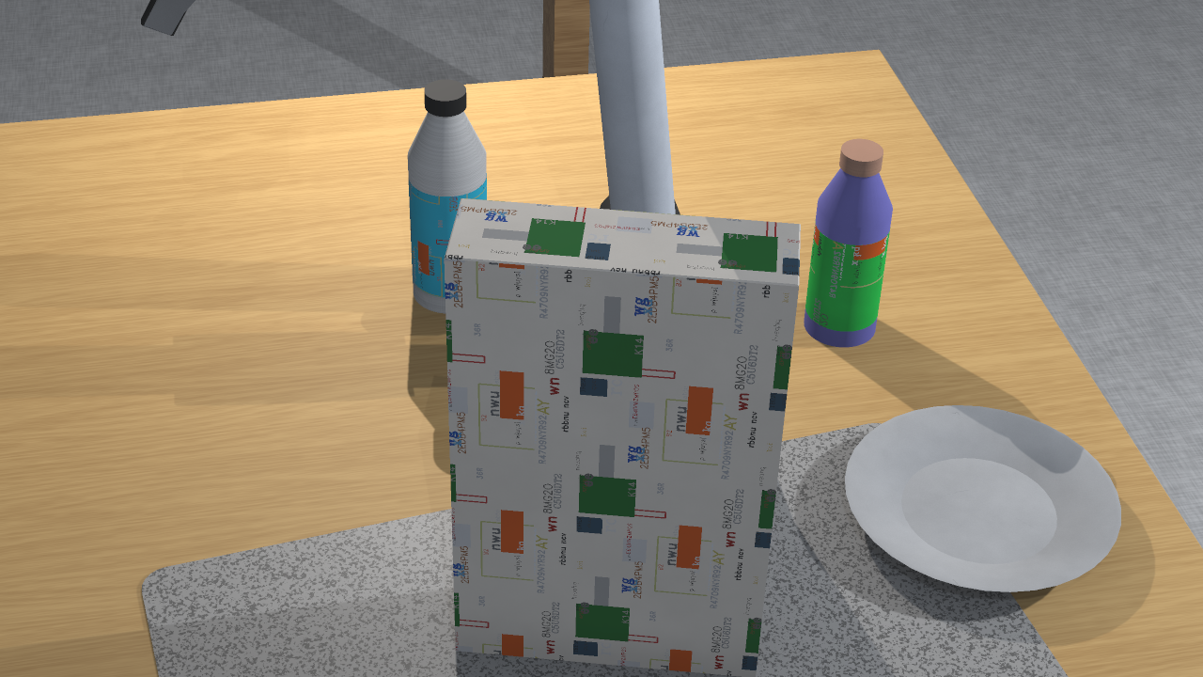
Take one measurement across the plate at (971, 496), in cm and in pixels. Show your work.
Real span ≈ 18.2 cm
Edge pixels: (846, 471), (1120, 526)
Span in the image = √((1120 − 846)² + (526 − 471)²) = 279 px
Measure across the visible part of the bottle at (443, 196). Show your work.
Real span ≈ 5.6 cm
Edge pixels: (409, 196), (486, 196)
Span in the image = 486 − 409 = 77 px
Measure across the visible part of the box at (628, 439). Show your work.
Real span ≈ 18.4 cm
Edge pixels: (449, 425), (780, 451)
Span in the image = √((780 − 449)² + (451 − 425)²) = 332 px
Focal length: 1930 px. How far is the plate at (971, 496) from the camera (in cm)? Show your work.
Distance = focal length × real span ÷ span in the image = 1930 × 18.2 ÷ 279 = 125.9 cm
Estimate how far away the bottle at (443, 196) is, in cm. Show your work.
Distance = focal length × real span ÷ span in the image = 1930 × 5.6 ÷ 77 = 140.4 cm
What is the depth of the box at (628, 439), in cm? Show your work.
Distance = focal length × real span ÷ span in the image = 1930 × 18.4 ÷ 332 = 107.0 cm
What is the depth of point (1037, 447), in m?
1.33
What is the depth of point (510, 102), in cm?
170.3
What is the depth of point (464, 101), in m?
1.37
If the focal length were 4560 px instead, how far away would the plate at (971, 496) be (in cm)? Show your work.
Distance = focal length × real span ÷ span in the image = 4560 × 18.2 ÷ 279 = 297.5 cm
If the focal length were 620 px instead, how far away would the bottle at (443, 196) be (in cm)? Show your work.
Distance = focal length × real span ÷ span in the image = 620 × 5.6 ÷ 77 = 45.1 cm
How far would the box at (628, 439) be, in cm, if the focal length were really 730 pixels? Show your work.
Distance = focal length × real span ÷ span in the image = 730 × 18.4 ÷ 332 = 40.5 cm
